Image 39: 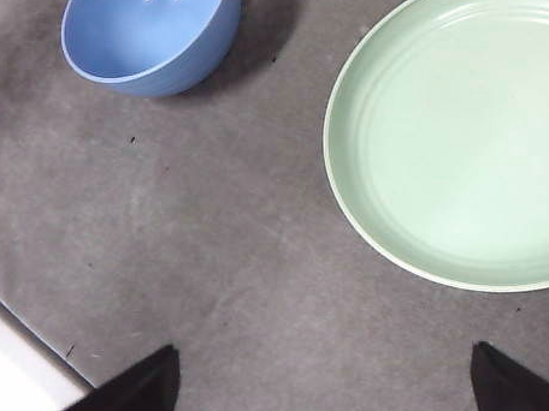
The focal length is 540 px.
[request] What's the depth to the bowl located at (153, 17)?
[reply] From the lens, the bowl located at (153, 17) is about 442 mm away.
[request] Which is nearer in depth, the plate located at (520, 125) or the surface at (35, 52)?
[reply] Of the plate located at (520, 125) and the surface at (35, 52), the lower depth value goes to the plate located at (520, 125).
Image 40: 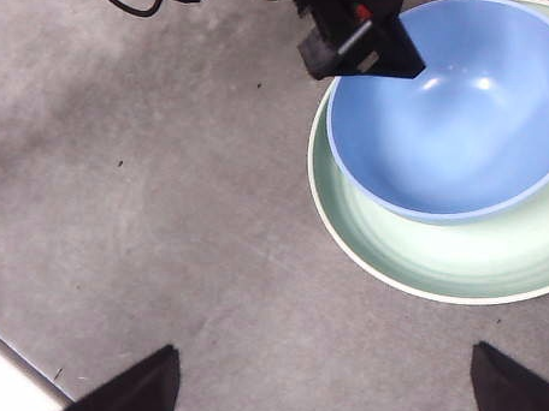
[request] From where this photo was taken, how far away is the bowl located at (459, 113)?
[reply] The distance between the camera and the bowl located at (459, 113) comes out to 347 mm.
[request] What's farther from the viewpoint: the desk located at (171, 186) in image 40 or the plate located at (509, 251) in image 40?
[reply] Of the desk located at (171, 186) in image 40 and the plate located at (509, 251) in image 40, the camera is farther from the desk.
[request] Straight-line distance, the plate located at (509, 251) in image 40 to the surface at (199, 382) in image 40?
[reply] Going straight from the plate located at (509, 251) in image 40 to the surface at (199, 382) in image 40 covers 204 mm.
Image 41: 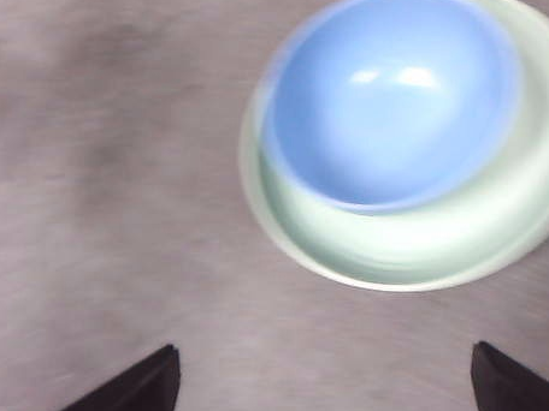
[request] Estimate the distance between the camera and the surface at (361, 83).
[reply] The surface at (361, 83) appears at a camera distance of 366 mm.
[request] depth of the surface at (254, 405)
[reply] The camera sees the surface at (254, 405) at a depth of 311 mm.
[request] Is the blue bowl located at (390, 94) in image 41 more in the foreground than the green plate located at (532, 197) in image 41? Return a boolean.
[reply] false
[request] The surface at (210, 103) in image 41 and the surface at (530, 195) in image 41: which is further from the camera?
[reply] Measured from the camera, the farther of the surface at (210, 103) in image 41 and the surface at (530, 195) in image 41 is the surface at (210, 103) in image 41.
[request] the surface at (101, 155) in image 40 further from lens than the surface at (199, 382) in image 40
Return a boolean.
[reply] true
